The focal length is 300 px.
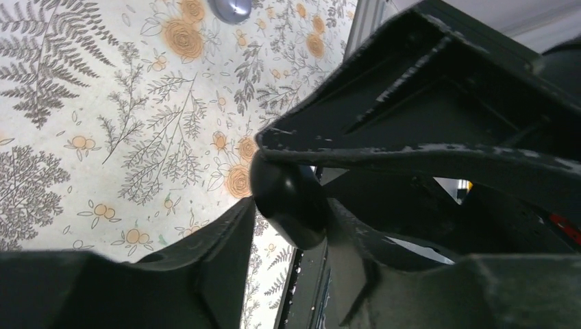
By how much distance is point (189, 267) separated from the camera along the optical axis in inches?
2.39

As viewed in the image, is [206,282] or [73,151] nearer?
[206,282]

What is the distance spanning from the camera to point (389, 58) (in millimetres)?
118

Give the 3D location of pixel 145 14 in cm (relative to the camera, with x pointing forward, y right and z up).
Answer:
(29.8, -14.9, 15.7)

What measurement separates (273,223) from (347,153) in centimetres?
5.0

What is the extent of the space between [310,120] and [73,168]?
0.232 m

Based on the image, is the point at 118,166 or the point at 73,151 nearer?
the point at 73,151

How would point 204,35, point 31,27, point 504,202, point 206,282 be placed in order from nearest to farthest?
point 206,282 < point 504,202 < point 31,27 < point 204,35

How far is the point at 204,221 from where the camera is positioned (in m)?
0.317

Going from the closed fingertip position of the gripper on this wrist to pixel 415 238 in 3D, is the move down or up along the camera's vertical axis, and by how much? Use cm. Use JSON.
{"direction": "down", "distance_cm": 1.9}

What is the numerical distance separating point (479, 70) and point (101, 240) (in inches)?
11.50

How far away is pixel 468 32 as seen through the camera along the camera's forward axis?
95 mm

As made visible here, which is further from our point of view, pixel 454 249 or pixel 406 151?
pixel 454 249

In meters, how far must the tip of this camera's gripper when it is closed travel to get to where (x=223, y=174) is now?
0.205

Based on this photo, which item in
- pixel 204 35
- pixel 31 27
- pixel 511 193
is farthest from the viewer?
pixel 204 35

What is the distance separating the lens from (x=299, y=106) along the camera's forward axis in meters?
0.120

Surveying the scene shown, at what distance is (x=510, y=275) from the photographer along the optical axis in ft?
0.107

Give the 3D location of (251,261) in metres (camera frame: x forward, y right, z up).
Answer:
(0.351, -0.049, -0.112)

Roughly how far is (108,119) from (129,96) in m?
0.030

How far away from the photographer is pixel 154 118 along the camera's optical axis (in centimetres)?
29.3

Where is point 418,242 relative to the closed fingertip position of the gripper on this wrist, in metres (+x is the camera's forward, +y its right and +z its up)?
(0.007, 0.070, -0.021)

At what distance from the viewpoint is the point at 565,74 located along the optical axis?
0.113 meters

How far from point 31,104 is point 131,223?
12.3cm

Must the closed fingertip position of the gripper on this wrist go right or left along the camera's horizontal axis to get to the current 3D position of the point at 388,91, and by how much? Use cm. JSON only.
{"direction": "right", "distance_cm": 3.7}

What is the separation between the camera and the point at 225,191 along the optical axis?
33.8cm

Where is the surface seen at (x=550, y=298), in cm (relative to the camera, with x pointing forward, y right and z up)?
(3.1, 2.7, -1.4)

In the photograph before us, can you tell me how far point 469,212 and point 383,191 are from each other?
46 millimetres
